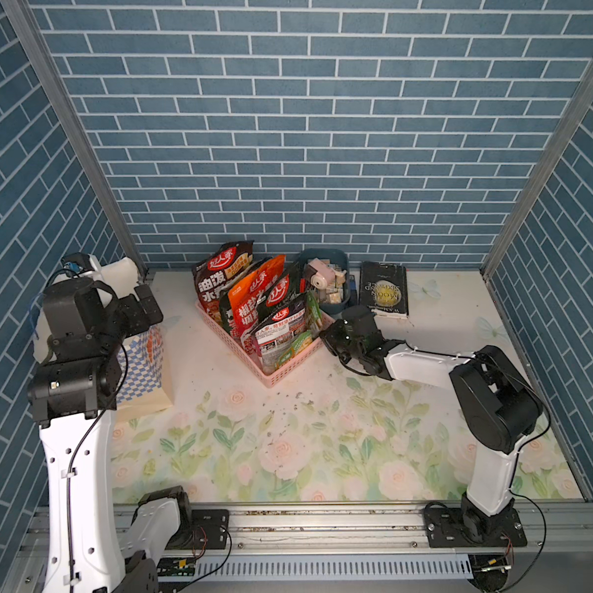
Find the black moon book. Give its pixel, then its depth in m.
(383, 286), 1.171 m
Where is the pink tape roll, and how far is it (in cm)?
(324, 276), 111.3 cm
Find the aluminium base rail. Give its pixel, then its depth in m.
(557, 547), 1.133 m
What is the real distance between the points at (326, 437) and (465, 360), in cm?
44.2
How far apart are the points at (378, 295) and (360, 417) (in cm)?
40.0
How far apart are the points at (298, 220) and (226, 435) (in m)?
0.648
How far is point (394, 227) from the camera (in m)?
1.140
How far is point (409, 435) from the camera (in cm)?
88.6
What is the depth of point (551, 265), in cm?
97.3
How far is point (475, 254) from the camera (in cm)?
123.9
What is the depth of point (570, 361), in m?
0.902
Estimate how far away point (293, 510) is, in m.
0.786
